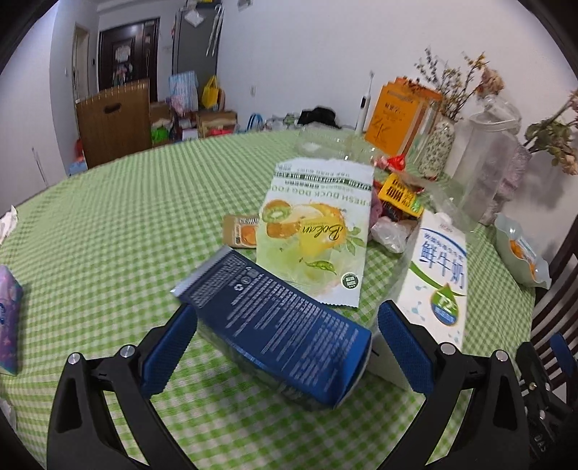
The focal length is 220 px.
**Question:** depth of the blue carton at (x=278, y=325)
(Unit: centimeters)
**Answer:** 13.0 cm.

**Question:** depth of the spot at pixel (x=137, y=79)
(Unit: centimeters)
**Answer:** 253.3 cm.

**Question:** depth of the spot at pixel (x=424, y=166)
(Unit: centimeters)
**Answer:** 51.4 cm.

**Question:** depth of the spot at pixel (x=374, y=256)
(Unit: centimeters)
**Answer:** 27.4 cm.

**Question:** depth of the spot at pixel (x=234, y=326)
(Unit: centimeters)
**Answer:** 12.6 cm.

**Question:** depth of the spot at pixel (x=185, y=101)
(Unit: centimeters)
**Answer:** 188.5 cm.

